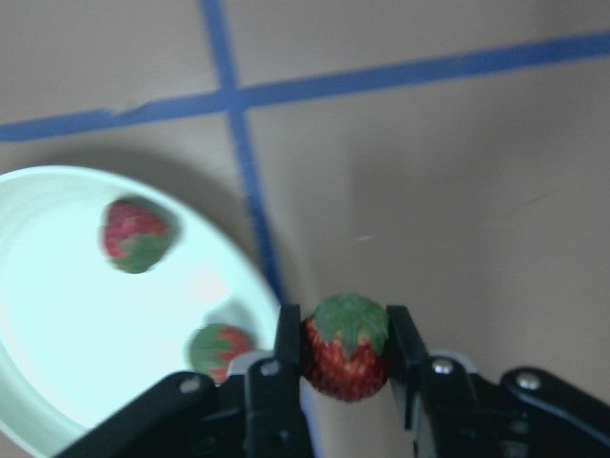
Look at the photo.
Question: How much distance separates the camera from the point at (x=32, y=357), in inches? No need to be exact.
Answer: 10

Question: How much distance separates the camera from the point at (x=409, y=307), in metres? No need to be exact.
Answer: 0.22

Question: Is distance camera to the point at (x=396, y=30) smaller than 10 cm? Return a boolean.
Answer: False

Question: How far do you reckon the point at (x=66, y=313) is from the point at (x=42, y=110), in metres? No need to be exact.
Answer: 0.11

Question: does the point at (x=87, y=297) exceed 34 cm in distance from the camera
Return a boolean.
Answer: False

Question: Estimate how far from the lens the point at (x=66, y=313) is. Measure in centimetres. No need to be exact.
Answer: 24

